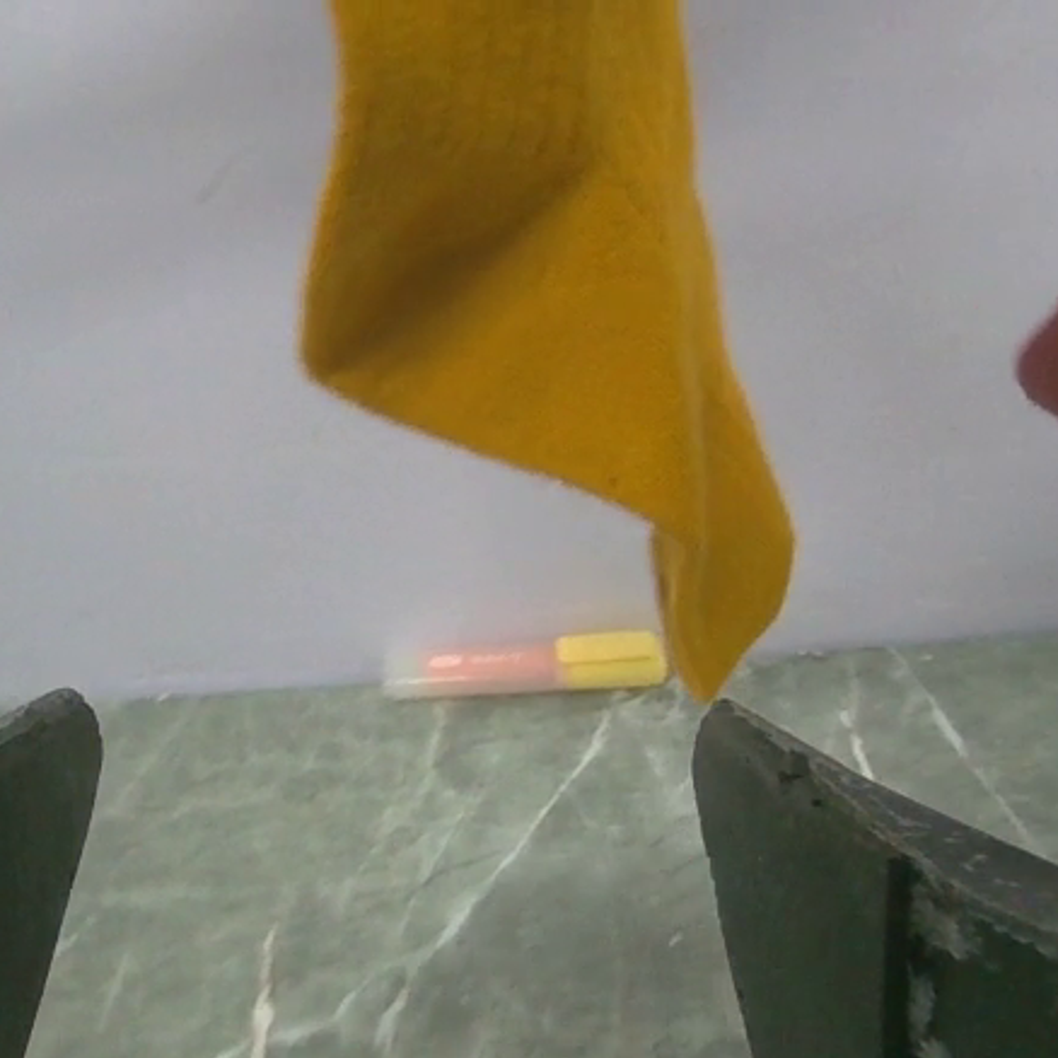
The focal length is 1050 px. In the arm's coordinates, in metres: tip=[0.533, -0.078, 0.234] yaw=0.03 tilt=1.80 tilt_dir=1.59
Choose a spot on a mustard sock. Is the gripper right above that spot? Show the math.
Mustard sock: pixel (537, 291)
Where the gripper would land: below the picture
Offset right in the picture ≈ 0.023 m
Offset up in the picture ≈ 0.042 m
Picture right, in the arm's axes = (cos(yaw), sin(yaw)) = (cos(0.03), sin(0.03)) = (1.000, 0.030)
Picture up, in the arm's axes = (-sin(yaw), cos(yaw)) = (-0.030, 1.000)
Move = offset right × picture right + offset up × picture up = 0.023 × (1.000, 0.030) + 0.042 × (-0.030, 1.000) = (0.022, 0.043) m
Target = tip + move = (0.533, -0.078) + (0.022, 0.043) = (0.555, -0.035) m
Distance to move = √(0.022² + 0.043²) = 0.048 m
Lined up (within 0.02 m)? 0.048 ≥ 0.02, so no
